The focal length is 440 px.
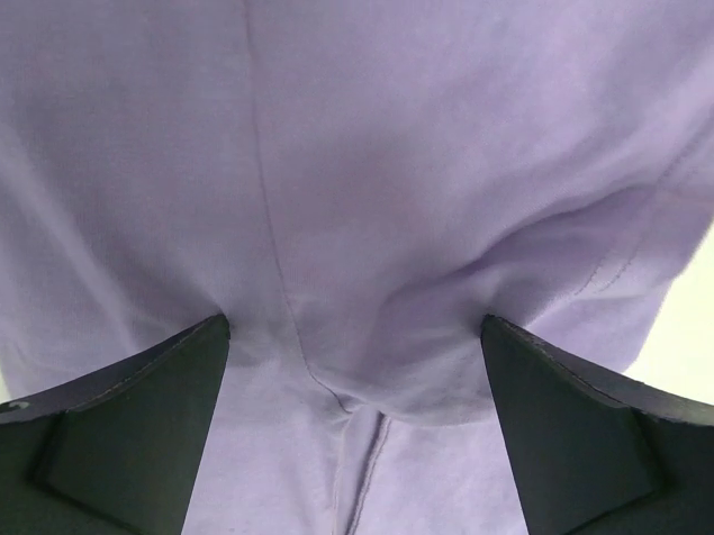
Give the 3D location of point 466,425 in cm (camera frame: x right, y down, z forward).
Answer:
(4.6, 6.6, 18.4)

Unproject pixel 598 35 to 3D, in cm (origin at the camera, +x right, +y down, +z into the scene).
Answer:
(6.2, -6.0, 11.3)

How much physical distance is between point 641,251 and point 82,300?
0.560 ft

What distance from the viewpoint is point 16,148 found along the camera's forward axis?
11.2 cm

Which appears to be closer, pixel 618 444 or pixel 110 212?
pixel 618 444

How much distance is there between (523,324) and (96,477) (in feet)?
0.408

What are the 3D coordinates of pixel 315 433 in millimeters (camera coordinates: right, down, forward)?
(-17, 66, 176)

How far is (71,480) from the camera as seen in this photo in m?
0.069

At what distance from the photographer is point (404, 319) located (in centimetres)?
14.4

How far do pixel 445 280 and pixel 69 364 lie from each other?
12.5 centimetres

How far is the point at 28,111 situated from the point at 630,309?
189 mm

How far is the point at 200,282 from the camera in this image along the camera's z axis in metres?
0.132

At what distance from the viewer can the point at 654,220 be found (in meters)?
0.135

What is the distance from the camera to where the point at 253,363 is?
0.152 meters

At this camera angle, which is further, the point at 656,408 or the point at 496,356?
the point at 496,356

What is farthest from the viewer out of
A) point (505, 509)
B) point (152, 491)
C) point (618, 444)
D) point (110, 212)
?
point (505, 509)

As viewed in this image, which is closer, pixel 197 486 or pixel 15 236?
pixel 15 236

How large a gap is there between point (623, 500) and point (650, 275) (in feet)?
0.308

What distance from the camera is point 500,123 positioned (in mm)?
117

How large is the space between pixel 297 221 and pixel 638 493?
9.6 centimetres

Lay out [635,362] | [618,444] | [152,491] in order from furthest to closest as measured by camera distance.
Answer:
[635,362], [152,491], [618,444]

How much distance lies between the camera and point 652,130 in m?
0.125

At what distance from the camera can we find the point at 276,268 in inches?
5.16
